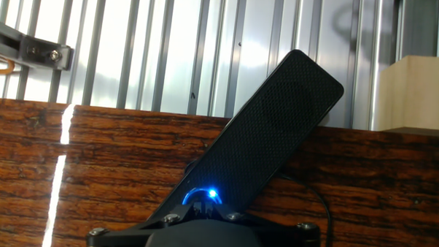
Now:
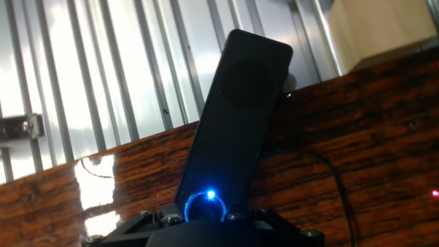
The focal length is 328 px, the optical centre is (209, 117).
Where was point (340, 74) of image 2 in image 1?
[372, 128]
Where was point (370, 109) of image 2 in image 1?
[386, 172]
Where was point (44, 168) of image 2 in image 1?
[58, 101]
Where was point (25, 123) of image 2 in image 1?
[55, 51]
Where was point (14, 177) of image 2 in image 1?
[25, 98]
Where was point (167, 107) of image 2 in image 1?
[197, 92]
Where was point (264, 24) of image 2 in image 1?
[320, 50]
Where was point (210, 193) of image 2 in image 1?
[213, 192]
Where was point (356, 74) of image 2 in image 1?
[387, 135]
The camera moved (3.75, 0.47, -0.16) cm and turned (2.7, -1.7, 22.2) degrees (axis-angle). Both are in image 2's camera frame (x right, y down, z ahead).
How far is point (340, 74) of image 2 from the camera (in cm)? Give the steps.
In image 1: (372, 128)
Lens distortion: small
Without the rotation = (372, 128) rotated by (-2.7, 1.7, -22.2) degrees = (379, 78)
Disparity in x = 379 - 340 = 39 px
Pixels from centre = 379 - 209 = 170 px
Depth = (focal length * move right - pixels from centre * move ahead) / disparity = (328 * 3.75 - 170 * (-0.16)) / 39 = (1230 - (-27.2)) / 39 = 1257.2 / 39 = 32.2 cm
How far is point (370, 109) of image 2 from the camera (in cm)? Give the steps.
In image 1: (386, 172)
Lens distortion: small
Without the rotation = (386, 172) rotated by (-2.7, 1.7, -22.2) degrees = (410, 114)
Disparity in x = 410 - 370 = 40 px
Pixels from centre = 410 - 209 = 201 px
Depth = (focal length * move right - pixels from centre * move ahead) / disparity = (328 * 3.75 - 201 * (-0.16)) / 40 = (1230 - (-32.16)) / 40 = 1262.16 / 40 = 31.6 cm
